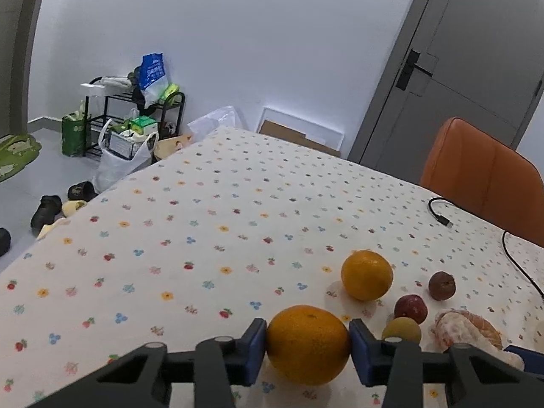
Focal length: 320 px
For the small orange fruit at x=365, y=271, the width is 0.04 metres.
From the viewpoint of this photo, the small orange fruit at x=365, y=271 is 0.22 metres away.
